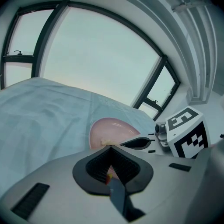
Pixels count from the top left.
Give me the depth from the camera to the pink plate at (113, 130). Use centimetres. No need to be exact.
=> 28 cm
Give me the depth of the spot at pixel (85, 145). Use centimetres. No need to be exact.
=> 17 cm
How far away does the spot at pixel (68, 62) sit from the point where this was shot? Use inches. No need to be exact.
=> 24 in
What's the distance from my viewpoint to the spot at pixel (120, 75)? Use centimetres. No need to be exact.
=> 86 cm
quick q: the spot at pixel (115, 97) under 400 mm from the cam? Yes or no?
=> no
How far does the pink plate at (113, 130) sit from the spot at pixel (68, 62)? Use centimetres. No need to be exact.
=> 94 cm
